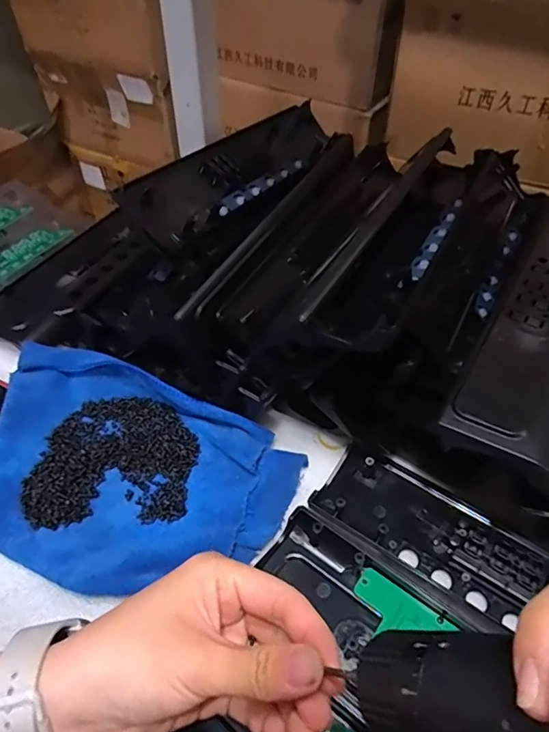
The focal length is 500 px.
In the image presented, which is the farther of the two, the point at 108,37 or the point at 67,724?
the point at 108,37

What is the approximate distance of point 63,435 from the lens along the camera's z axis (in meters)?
0.37

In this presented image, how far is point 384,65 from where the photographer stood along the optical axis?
1.05 metres

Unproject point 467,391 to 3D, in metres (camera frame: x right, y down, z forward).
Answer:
(0.110, 0.015, 0.284)

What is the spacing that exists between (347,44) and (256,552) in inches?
42.65

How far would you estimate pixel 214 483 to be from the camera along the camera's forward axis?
347 mm

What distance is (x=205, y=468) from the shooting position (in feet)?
1.16

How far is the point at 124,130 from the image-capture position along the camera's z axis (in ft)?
4.99

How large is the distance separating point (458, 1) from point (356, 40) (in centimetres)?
30.7

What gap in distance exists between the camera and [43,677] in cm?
20.1

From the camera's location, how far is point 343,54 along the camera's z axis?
106.0 cm

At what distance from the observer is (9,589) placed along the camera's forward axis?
306mm

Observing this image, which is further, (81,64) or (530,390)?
(81,64)

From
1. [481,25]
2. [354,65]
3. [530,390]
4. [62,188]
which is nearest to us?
[530,390]

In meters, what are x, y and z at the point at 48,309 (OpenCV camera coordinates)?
(-0.198, -0.049, 0.435)

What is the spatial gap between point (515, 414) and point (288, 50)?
1.20 m

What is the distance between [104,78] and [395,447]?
4.909 feet

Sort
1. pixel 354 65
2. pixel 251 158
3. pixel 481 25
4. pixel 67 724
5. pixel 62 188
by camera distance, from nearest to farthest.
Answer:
1. pixel 67 724
2. pixel 251 158
3. pixel 481 25
4. pixel 354 65
5. pixel 62 188

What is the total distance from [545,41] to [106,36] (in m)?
1.08

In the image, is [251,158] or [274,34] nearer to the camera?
[251,158]

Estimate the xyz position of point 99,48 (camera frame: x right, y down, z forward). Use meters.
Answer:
(-0.470, -0.854, 1.339)

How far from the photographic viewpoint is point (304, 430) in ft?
1.26

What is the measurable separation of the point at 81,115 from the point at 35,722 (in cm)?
172.3
